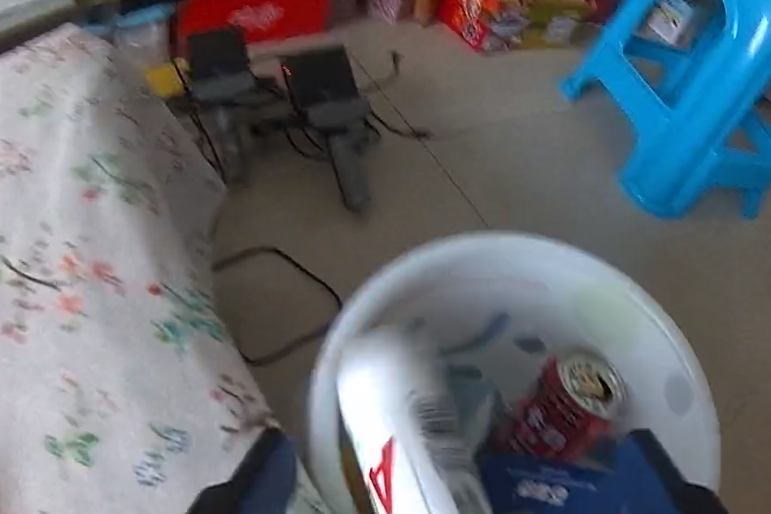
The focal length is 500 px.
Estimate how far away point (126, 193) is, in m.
0.188
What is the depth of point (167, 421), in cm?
14.7
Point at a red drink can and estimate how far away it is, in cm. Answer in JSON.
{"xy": [572, 407], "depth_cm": 24.9}
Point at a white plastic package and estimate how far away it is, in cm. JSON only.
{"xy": [429, 497], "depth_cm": 14.8}
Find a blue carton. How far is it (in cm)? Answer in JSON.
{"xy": [555, 497], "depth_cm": 24.0}
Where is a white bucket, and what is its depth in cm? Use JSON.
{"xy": [686, 383], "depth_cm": 23.2}
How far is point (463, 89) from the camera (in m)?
0.836
